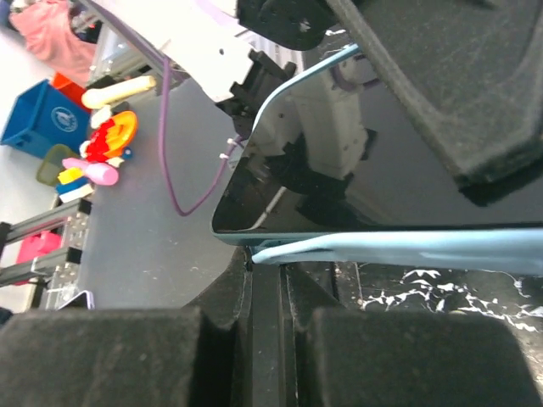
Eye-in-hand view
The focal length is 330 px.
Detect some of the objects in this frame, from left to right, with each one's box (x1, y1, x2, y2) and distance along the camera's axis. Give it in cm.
blue plastic bin: [0, 80, 90, 159], 193.3 cm
pink cloth: [10, 0, 96, 86], 104.2 cm
red plastic object: [14, 231, 62, 286], 70.8 cm
red plastic object: [51, 73, 91, 113], 207.1 cm
pink plastic toy: [63, 158, 119, 186], 66.9 cm
yellow cylindrical object: [81, 75, 156, 109], 81.2 cm
orange plastic toy: [85, 111, 138, 162], 68.0 cm
red plastic object: [86, 119, 115, 163], 69.7 cm

